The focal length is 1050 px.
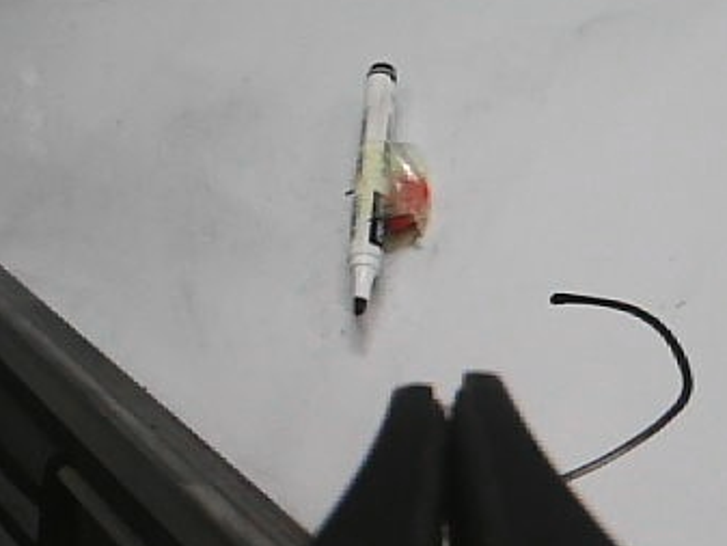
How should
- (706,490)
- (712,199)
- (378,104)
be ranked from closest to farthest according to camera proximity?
(706,490), (712,199), (378,104)

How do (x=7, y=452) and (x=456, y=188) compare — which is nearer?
(x=456, y=188)

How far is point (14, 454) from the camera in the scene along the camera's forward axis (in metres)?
0.717

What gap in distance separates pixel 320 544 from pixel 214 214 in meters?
0.470

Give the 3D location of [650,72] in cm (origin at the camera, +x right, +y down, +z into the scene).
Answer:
(12.3, -8.6, 44.1)

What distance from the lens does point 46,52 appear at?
0.741 meters

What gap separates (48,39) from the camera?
2.467 feet

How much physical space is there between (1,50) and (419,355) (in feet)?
1.613

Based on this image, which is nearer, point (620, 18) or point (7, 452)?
point (620, 18)

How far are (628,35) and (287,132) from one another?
0.610 ft

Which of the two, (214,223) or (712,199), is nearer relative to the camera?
(712,199)

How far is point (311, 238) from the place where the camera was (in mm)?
498

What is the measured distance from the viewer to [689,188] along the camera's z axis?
39.9 centimetres

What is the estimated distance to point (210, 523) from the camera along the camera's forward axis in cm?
43.3

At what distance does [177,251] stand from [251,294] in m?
0.066

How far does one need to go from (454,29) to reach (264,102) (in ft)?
0.383

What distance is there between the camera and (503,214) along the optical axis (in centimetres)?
44.3

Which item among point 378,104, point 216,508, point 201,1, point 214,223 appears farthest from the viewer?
point 201,1

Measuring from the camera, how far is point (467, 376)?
1.340 ft

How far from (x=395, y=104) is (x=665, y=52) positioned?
0.139m

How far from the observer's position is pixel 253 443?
0.448 metres

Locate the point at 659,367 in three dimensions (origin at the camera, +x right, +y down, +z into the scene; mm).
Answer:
(103, 33, 368)

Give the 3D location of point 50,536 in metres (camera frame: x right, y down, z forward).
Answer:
(-0.190, 0.159, 0.690)
